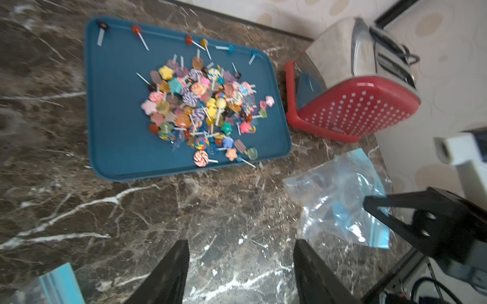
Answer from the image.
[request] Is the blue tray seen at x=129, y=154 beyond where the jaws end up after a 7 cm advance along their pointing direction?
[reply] Yep
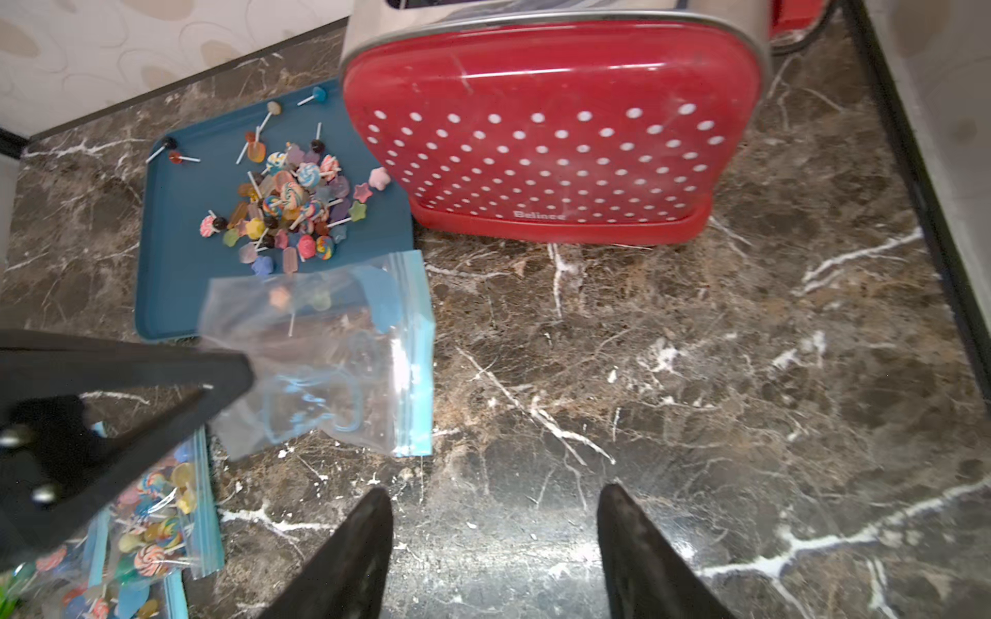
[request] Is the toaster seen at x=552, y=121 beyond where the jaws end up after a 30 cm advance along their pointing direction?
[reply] Nope
